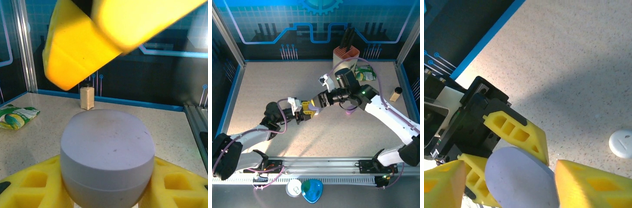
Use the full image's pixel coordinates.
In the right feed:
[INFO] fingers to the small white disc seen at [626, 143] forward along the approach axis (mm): 156
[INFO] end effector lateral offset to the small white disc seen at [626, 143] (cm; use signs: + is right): 19.6
